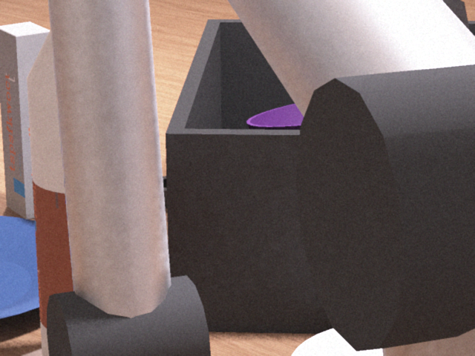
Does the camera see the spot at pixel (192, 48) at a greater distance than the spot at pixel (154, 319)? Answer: Yes.
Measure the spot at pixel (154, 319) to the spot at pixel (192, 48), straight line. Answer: 1.25 m.
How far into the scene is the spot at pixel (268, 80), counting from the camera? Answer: 1.58 m.
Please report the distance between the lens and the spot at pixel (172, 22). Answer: 2.31 m.
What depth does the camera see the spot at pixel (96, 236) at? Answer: 0.93 m.
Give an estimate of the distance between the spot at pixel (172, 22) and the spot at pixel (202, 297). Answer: 1.12 m.
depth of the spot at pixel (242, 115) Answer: 1.59 m.
